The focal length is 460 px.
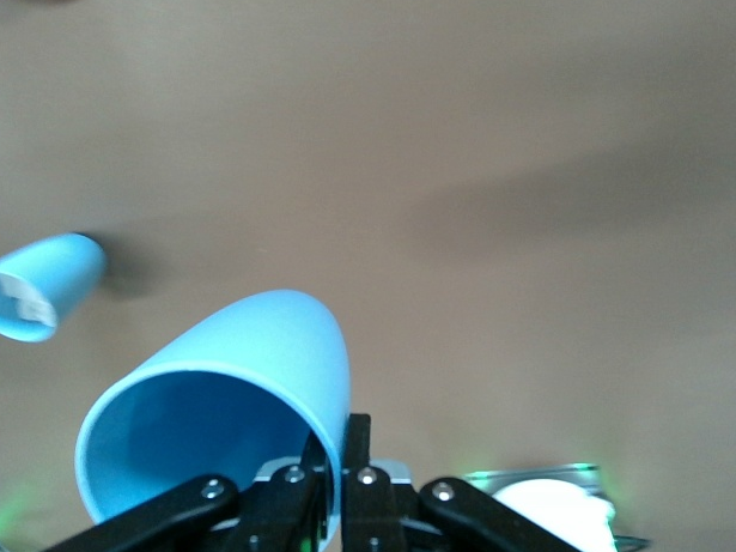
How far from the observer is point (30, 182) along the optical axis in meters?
0.477

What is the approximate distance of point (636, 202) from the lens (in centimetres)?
43.0

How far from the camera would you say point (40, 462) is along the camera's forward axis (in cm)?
71.9

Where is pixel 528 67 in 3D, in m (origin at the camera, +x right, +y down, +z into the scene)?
(0.134, -0.174, 0.382)

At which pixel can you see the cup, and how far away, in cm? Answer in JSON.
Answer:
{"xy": [44, 287], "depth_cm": 42.4}

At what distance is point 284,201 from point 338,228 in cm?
6.0

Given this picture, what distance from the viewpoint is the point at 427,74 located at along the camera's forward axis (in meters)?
0.392

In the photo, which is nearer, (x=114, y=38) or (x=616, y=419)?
(x=114, y=38)

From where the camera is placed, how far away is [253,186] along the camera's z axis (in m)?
0.458

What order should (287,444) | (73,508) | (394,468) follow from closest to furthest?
1. (394,468)
2. (287,444)
3. (73,508)

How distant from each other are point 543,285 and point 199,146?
1.225 ft

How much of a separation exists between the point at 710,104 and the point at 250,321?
42.7cm

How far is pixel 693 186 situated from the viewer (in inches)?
16.44

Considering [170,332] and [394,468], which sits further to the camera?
[170,332]

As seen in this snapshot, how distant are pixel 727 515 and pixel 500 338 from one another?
45.9 cm

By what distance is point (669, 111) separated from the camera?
0.388 meters

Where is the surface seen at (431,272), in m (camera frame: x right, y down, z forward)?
(0.067, -0.004, 0.488)

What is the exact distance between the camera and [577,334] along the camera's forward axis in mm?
511
